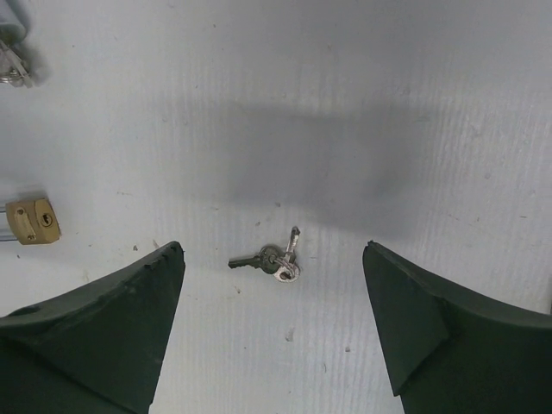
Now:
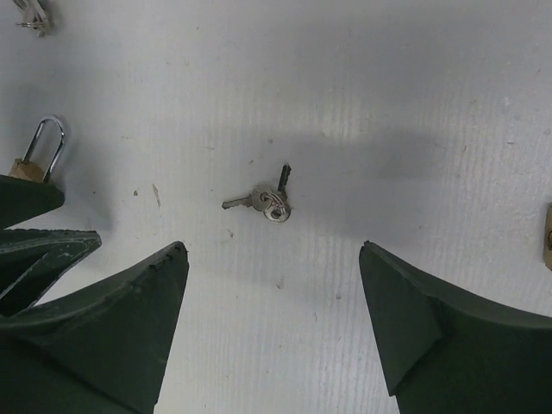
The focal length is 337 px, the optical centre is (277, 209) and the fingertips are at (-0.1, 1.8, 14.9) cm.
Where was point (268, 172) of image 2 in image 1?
[276, 235]
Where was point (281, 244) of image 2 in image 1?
[290, 302]
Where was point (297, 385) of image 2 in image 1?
out of view
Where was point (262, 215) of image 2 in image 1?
[271, 276]
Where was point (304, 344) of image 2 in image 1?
[313, 391]
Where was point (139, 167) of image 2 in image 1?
[138, 223]
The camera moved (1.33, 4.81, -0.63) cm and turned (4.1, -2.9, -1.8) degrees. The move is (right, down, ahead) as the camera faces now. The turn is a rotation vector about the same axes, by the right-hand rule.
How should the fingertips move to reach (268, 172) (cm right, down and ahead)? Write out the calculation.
Same point in image 1: (276, 235)
Lens distortion: small
Corrected for the turn = (276, 235) rotated by (-4.1, 2.9, 1.8) degrees = (292, 260)
Disparity in y = 260 - 172 = 88 px
Pixels from centre = 260 - 209 = 51 px
Depth = (focal length × move down - pixels from centre × move ahead) / disparity = (337 × 4.81 - 51 × (-0.63)) / 88 = (1620.97 - (-32.13)) / 88 = 1653.1 / 88 = 18.8 cm
Right of the camera = (x - centre x) × depth / focal length = (268 - 277) × 18.8 / 337 = -0.5 cm
Down from the camera = (y - centre y) × depth / focal length = (172 - 209) × 18.8 / 337 = -2.1 cm
Offset = (right, down, depth) - fingertips = (-0.5, -2.1, 18.8) - (-0.1, 1.8, 14.9) = (-0.4, -3.9, 3.9) cm
Is that point where the fingertips would close? no
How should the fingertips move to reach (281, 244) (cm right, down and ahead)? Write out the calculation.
Same point in image 1: (290, 302)
Lens distortion: small
Corrected for the turn = (290, 302) rotated by (-4.1, 2.9, 1.8) degrees = (304, 330)
Disparity in y = 330 - 244 = 86 px
Pixels from centre = 330 - 209 = 121 px
Depth = (focal length × move down - pixels from centre × move ahead) / disparity = (337 × 4.81 - 121 × (-0.63)) / 86 = (1620.97 - (-76.23)) / 86 = 1697.2 / 86 = 19.7 cm
Right of the camera = (x - centre x) × depth / focal length = (281 - 277) × 19.7 / 337 = 0.2 cm
Down from the camera = (y - centre y) × depth / focal length = (244 - 209) × 19.7 / 337 = 2.0 cm
Offset = (right, down, depth) - fingertips = (0.2, 2.0, 19.7) - (-0.1, 1.8, 14.9) = (0.3, 0.2, 4.8) cm
Is that point where the fingertips would close? no
